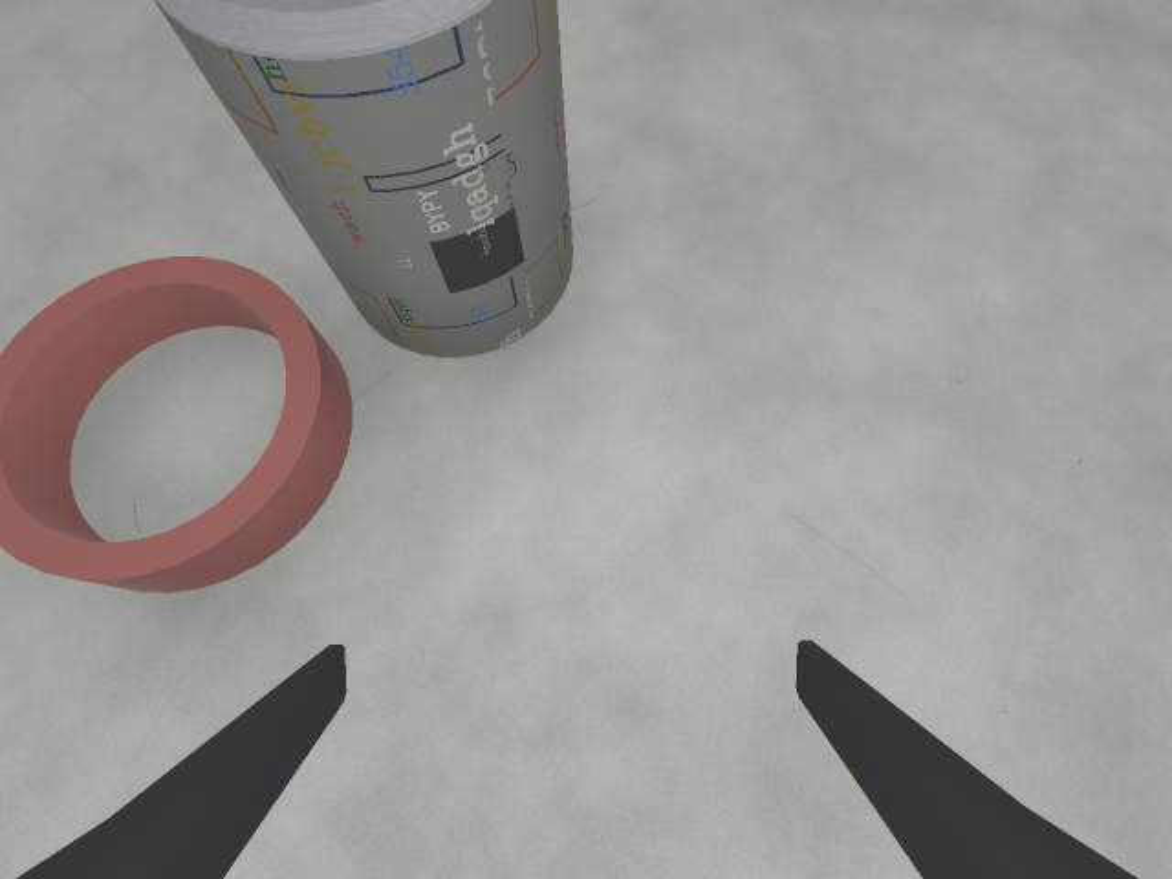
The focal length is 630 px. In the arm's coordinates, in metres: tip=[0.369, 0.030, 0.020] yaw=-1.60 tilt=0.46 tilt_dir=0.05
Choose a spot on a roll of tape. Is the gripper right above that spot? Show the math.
Roll of tape: pixel (90, 354)
Going straight down, the gripper lands at: (575, 668)
Offset right in the image ~ -0.146 m
Offset up in the image ~ 0.091 m
Image right, in the arm's axes = (cos(yaw), sin(yaw)) = (cos(-1.60), sin(-1.60)) = (-0.029, -1.000)
Image up, in the arm's axes = (-sin(yaw), cos(yaw)) = (1.000, -0.029)
Move = offset right * image right + offset up * image up = -0.146 * (-0.029, -1.000) + 0.091 * (1.000, -0.029) = (0.095, 0.143) m
Target = tip + move = (0.369, 0.030) + (0.095, 0.143) = (0.464, 0.173) m
Length of the move = sqrt(0.095**2 + 0.143**2) = 0.172 m
Lined up (within 0.02 m)? 0.172 >= 0.02, so no
